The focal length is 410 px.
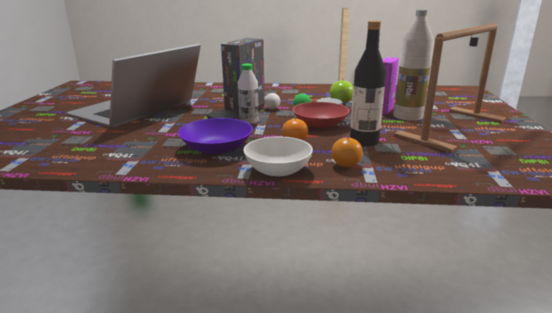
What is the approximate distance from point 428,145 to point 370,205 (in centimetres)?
129.5

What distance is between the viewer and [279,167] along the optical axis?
0.833 m

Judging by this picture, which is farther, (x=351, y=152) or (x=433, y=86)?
(x=433, y=86)

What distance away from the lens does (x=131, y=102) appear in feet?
3.912

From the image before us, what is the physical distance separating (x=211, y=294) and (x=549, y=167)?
1.257 meters

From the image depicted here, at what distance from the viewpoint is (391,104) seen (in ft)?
4.304

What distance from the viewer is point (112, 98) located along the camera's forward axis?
112.8 cm

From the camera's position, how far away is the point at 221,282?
1.707 meters

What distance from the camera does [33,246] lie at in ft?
6.384

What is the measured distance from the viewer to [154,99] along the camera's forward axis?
1.270 metres

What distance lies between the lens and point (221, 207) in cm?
227.4

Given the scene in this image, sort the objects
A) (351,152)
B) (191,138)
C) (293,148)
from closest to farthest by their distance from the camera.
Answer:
(351,152) → (293,148) → (191,138)

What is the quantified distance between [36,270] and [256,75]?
1334 millimetres

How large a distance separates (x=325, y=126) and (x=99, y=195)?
5.778 ft

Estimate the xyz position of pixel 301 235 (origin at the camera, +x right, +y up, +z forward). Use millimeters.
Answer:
(124, -392, 2015)

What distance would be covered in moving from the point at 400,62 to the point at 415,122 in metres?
0.181

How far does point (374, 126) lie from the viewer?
3.349 ft

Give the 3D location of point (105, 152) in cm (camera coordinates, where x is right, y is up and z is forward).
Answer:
(-42.4, 0.9, 101.2)

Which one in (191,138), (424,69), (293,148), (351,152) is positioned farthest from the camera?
(424,69)

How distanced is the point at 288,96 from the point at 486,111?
0.663m

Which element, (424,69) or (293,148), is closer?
(293,148)

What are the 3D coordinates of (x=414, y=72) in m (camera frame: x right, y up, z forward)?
(0.400, 0.242, 1.170)
